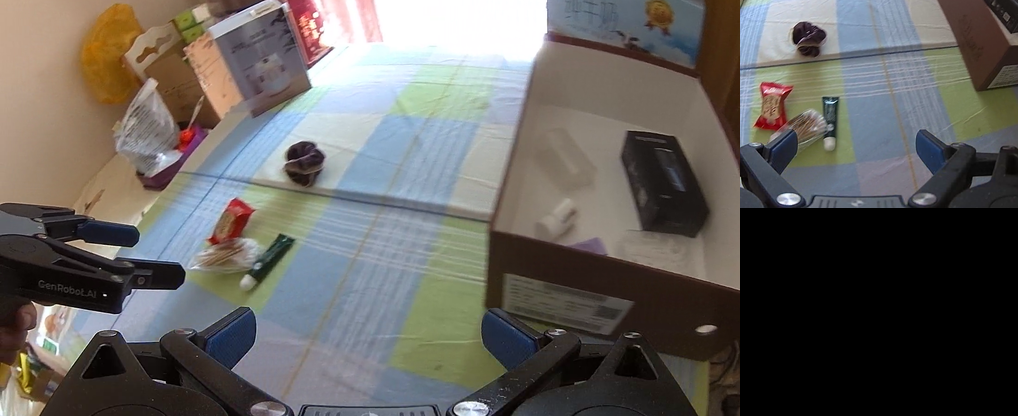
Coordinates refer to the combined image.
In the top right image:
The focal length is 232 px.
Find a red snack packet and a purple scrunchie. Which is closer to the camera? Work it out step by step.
Red snack packet: at (772, 109), depth ≈ 29.5 cm
Purple scrunchie: at (808, 38), depth ≈ 34.5 cm
Depths: 29.5 < 34.5
Answer: red snack packet
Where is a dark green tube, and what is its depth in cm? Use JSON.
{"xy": [831, 121], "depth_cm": 30.1}
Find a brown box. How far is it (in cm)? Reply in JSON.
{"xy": [964, 29], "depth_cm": 36.5}
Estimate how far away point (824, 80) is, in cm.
35.2
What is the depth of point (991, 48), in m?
0.29
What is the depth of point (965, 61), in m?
0.38
